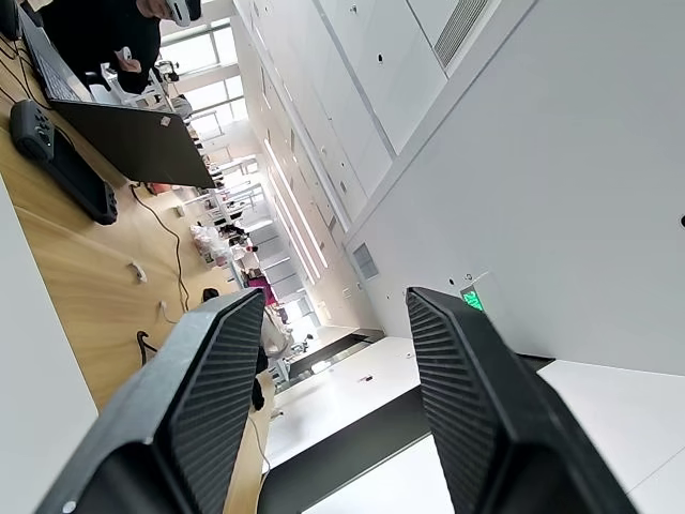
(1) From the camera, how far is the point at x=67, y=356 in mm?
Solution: 351
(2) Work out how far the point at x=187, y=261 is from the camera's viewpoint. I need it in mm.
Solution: 1132
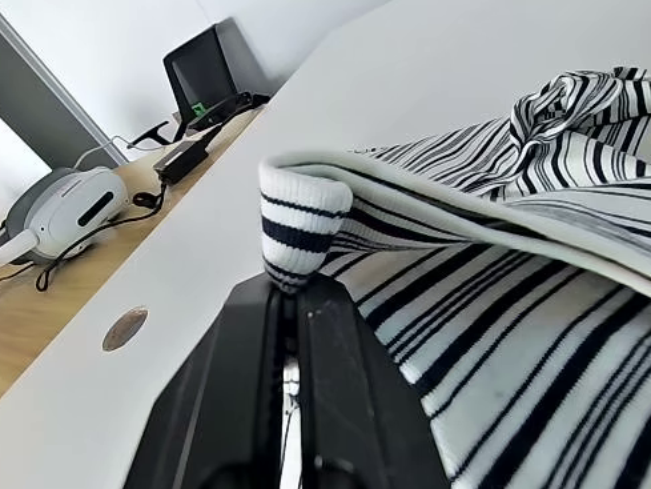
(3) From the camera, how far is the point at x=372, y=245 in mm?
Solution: 99
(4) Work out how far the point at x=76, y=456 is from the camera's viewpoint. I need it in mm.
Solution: 245
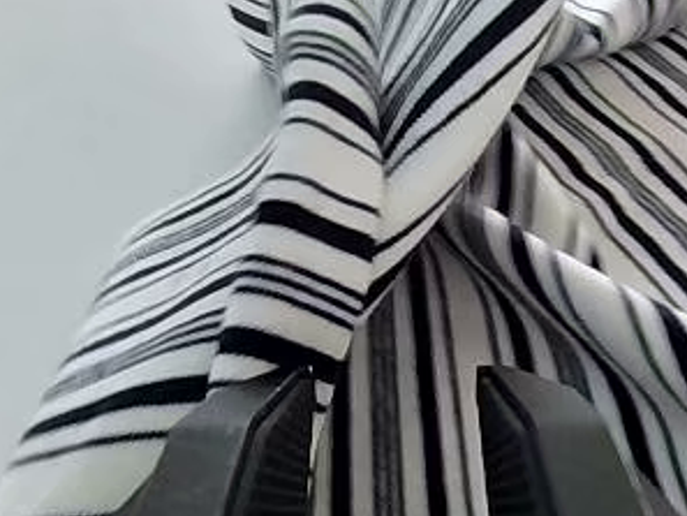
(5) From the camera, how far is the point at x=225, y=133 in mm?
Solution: 196
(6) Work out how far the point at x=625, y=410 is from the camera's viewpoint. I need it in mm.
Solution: 122
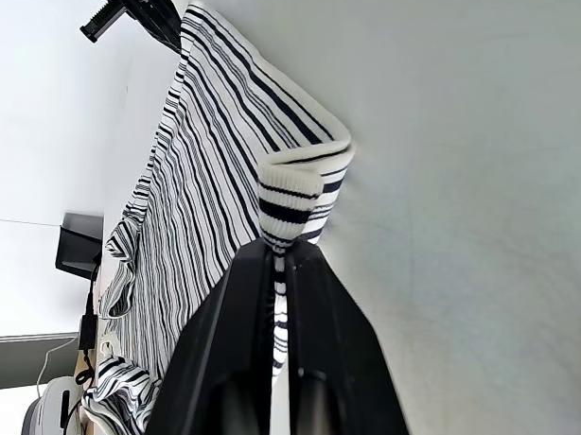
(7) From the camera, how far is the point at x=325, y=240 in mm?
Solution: 111
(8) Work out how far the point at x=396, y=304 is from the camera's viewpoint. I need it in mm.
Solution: 95
